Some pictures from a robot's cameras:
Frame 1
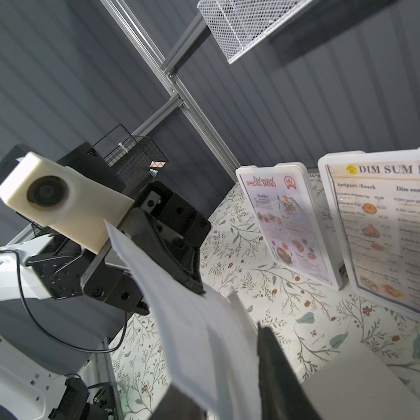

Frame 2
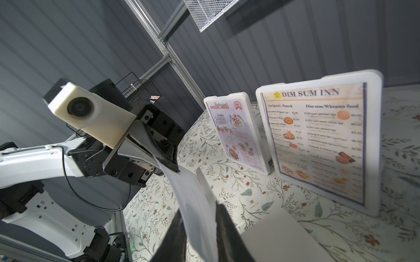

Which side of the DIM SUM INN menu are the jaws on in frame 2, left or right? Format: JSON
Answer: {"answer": "left"}
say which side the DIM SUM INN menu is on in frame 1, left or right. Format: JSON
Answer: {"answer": "right"}
